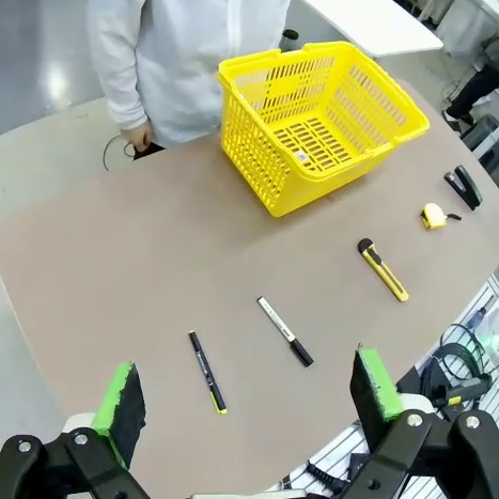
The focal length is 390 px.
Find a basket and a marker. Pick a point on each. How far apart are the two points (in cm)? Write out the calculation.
Basket: pixel (315, 114), depth ≈ 83.2 cm
Marker: pixel (296, 346), depth ≈ 59.9 cm
Offset across the image ≈ 47.2 cm
Depth offset = 83.2 − 59.9 = 23.3 cm
Distance = √(offset across the image² + depth offset²) = √(47.2² + 23.3²) = 52.6 cm
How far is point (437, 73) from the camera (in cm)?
295.8
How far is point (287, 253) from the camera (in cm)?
67.5
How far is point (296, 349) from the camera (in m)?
0.60
